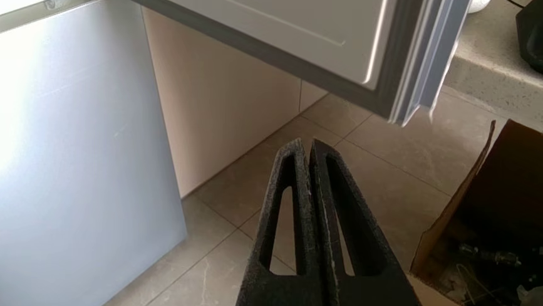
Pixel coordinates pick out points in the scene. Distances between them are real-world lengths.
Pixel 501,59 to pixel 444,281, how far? Approx. 83 cm.
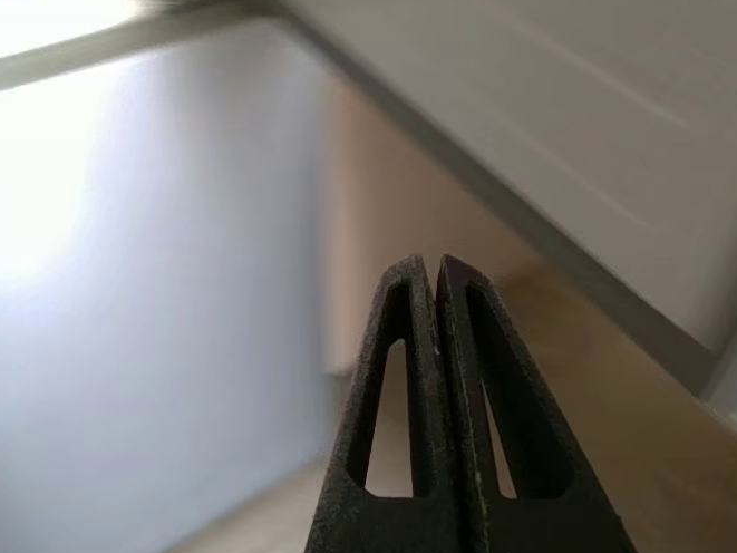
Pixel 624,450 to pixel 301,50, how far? Approx. 86 cm.
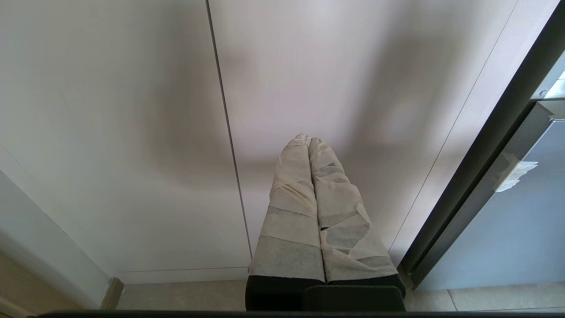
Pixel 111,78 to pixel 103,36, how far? Approx. 7 cm.
